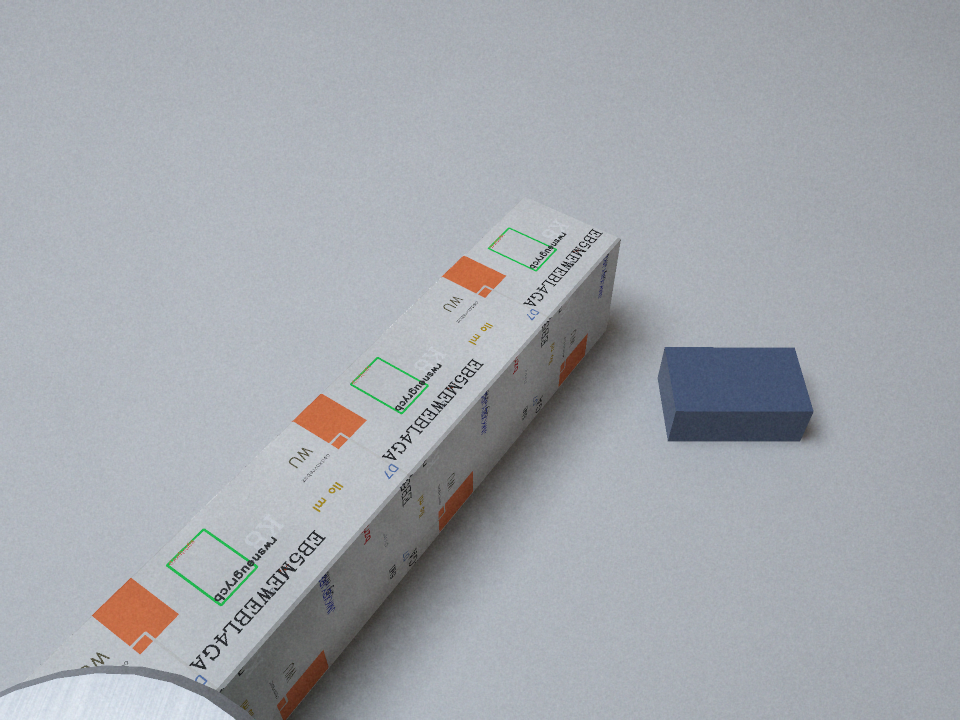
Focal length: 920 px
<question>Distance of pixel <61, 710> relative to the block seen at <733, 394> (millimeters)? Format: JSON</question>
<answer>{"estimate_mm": 214}</answer>
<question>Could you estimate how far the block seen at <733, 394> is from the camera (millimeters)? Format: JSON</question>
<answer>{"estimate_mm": 288}</answer>
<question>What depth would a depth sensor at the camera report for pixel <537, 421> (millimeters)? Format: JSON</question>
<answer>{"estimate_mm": 301}</answer>
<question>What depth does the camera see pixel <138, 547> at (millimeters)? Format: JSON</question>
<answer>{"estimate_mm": 270}</answer>
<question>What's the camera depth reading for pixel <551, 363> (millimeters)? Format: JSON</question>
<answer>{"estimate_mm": 291}</answer>
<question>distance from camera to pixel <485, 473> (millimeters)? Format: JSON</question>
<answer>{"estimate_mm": 284}</answer>
